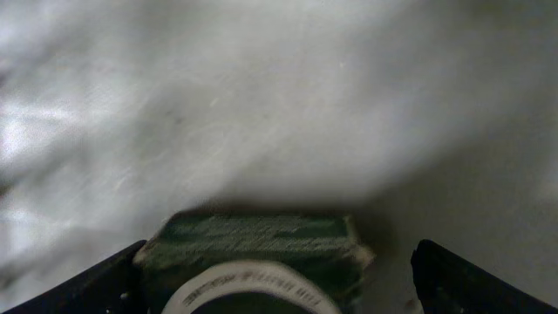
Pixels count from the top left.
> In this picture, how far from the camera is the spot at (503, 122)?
97 millimetres
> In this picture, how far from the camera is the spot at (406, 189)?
103 millimetres
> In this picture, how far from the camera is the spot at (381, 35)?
90 millimetres
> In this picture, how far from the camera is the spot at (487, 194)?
104 millimetres
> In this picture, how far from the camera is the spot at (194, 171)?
100 millimetres
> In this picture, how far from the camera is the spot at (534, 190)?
104 millimetres
